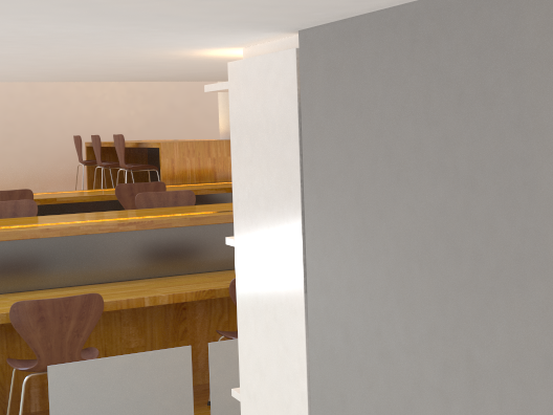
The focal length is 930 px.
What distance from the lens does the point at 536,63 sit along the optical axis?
1.01m

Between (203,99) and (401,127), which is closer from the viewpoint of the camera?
(401,127)

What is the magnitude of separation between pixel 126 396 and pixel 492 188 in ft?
7.22

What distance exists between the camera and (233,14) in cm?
135

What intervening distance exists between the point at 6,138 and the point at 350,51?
10472 millimetres

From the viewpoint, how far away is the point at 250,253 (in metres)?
1.88

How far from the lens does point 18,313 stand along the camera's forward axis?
4047 mm

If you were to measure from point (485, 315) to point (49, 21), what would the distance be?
764mm

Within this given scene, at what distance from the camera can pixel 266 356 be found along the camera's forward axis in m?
1.84

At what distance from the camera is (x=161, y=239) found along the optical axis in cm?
509

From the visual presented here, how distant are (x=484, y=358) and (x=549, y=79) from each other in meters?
0.37

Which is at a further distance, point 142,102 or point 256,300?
point 142,102

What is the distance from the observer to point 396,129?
1.31 m

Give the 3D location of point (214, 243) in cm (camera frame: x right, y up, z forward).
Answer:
(-34, -20, 521)

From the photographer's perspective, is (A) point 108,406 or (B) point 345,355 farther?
(A) point 108,406

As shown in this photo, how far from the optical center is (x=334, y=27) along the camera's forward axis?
1466mm

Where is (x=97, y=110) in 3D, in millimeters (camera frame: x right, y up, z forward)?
(-2195, 1204, 11736)

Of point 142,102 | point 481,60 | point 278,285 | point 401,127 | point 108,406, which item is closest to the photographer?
point 481,60

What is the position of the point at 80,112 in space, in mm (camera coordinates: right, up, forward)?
(-2392, 1168, 11653)

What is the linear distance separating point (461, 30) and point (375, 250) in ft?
1.27

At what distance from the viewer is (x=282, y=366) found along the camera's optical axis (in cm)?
176

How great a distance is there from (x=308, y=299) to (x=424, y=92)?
52 cm

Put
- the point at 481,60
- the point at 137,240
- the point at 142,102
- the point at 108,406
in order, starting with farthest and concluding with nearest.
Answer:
the point at 142,102 → the point at 137,240 → the point at 108,406 → the point at 481,60
